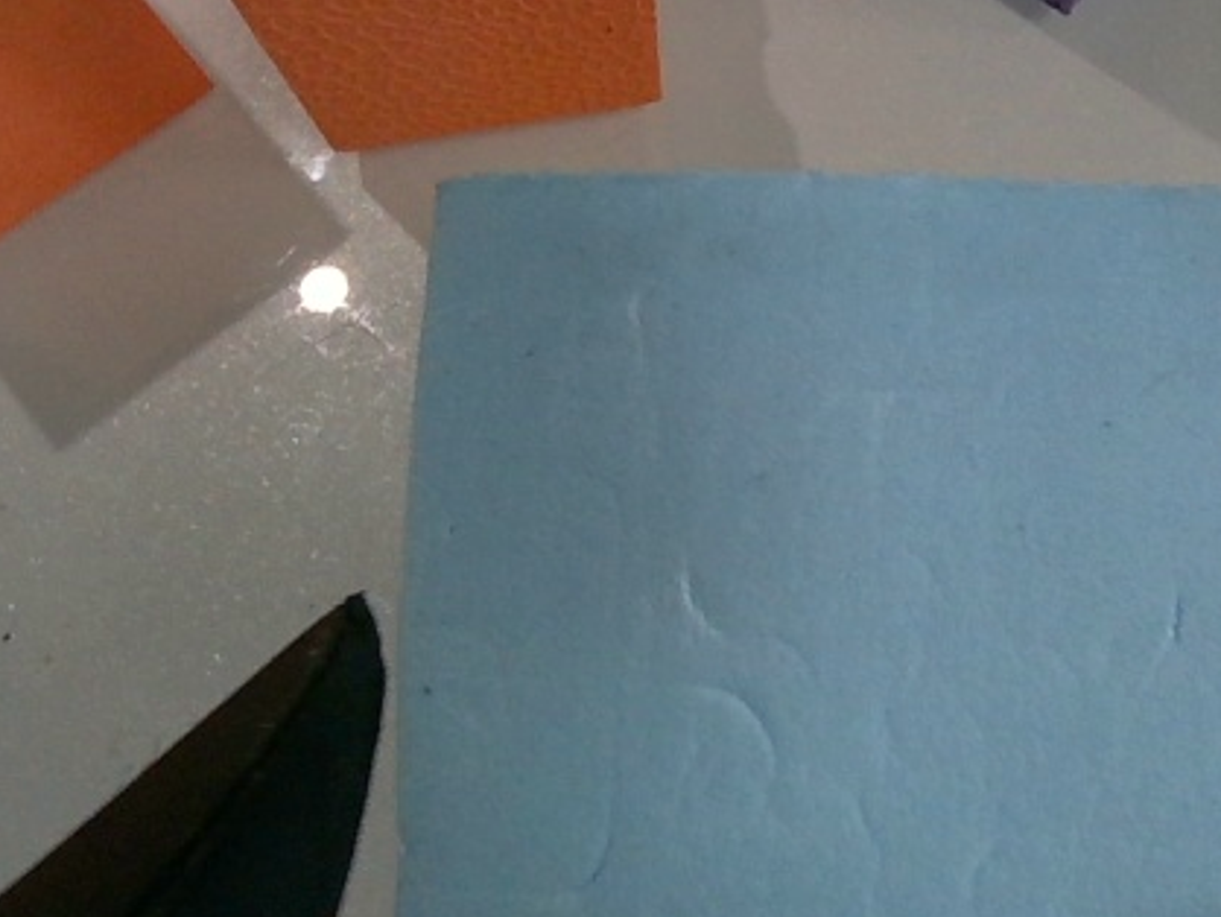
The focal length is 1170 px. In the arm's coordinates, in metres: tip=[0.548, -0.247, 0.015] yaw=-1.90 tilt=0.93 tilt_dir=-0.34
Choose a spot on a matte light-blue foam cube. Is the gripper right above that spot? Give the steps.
Matte light-blue foam cube: pixel (898, 614)
Where the gripper would land: (822, 586)
Gap right in the picture ≈ 0.001 m
Gap up in the picture ≈ -0.008 m
Picture right, in the arm's axes = (cos(yaw), sin(yaw)) = (cos(-1.90), sin(-1.90)) = (-0.323, -0.946)
Picture up, in the arm's axes = (-sin(yaw), cos(yaw)) = (0.946, -0.323)
Move = gap right × picture right + gap up × picture up = 0.001 × (-0.323, -0.946) + (-0.008) × (0.946, -0.323) = (-0.008, 0.002) m
Goal = tip + move = (0.548, -0.247) + (-0.008, 0.002) = (0.540, -0.245) m
Length of the move = √((-0.008)² + 0.002²) = 0.008 m
Lined up (within 0.02 m)? 0.008 < 0.02, so yes
